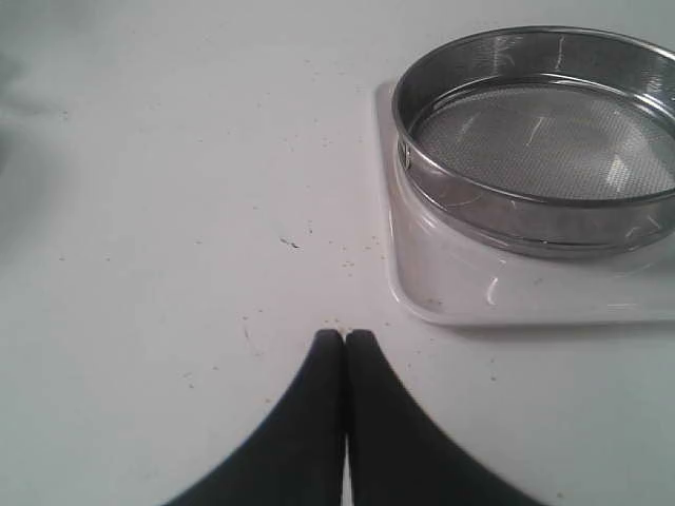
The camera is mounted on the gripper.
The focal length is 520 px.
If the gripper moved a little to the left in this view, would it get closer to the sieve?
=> No.
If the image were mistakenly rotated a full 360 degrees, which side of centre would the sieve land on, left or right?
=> Right.
